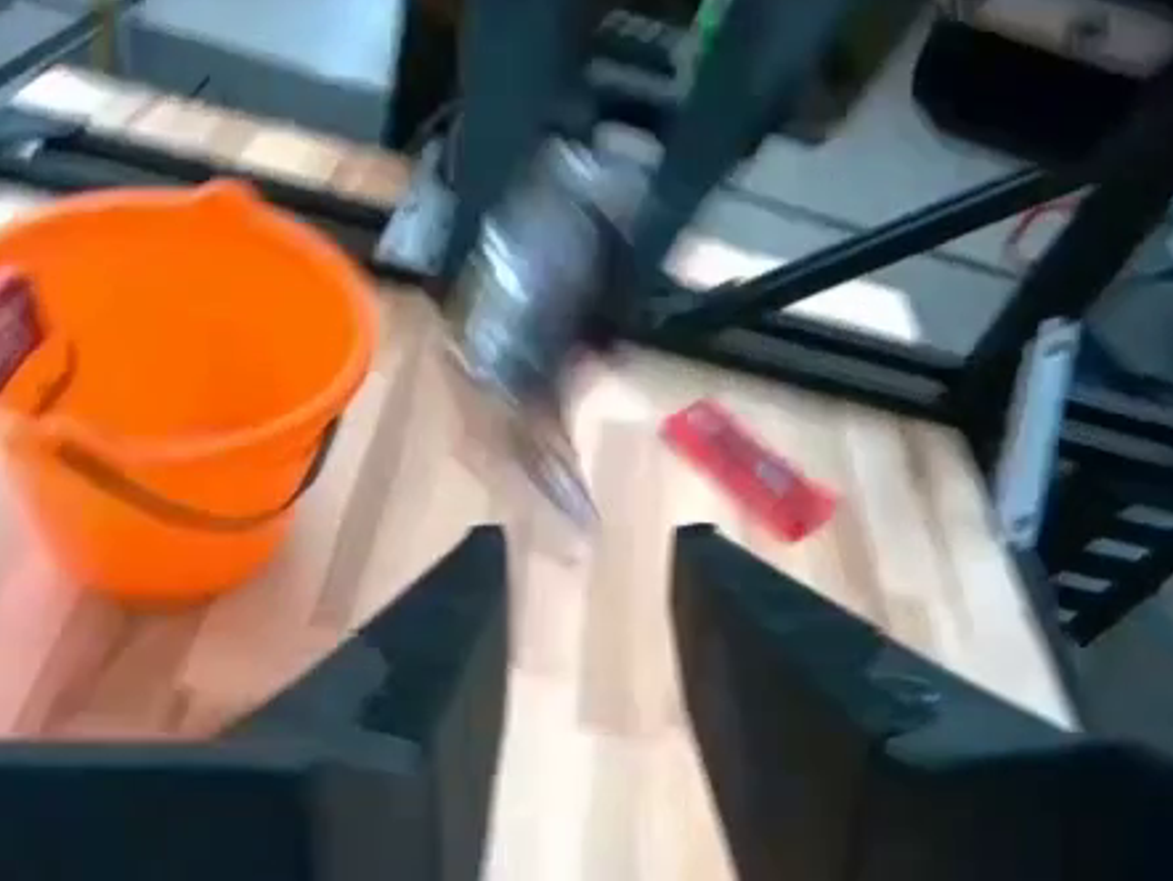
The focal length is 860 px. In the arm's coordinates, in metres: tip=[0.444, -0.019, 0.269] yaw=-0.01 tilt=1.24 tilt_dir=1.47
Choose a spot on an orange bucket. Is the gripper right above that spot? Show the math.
Orange bucket: pixel (149, 325)
Going straight down, the gripper lands: below the image
Error right in the image ~ -0.148 m
Error up in the image ~ 0.278 m
Image right, in the arm's axes = (cos(yaw), sin(yaw)) = (cos(-0.01), sin(-0.01)) = (1.000, -0.010)
Image up, in the arm's axes = (-sin(yaw), cos(yaw)) = (0.010, 1.000)
Move = error right * image right + error up * image up = -0.148 * (1.000, -0.010) + 0.278 * (0.010, 1.000) = (-0.145, 0.279) m
Goal = tip + move = (0.444, -0.019) + (-0.145, 0.279) = (0.299, 0.260) m
Length of the move = sqrt((-0.145)**2 + 0.279**2) = 0.314 m
Lined up (within 0.02 m)? 0.314 >= 0.02, so no
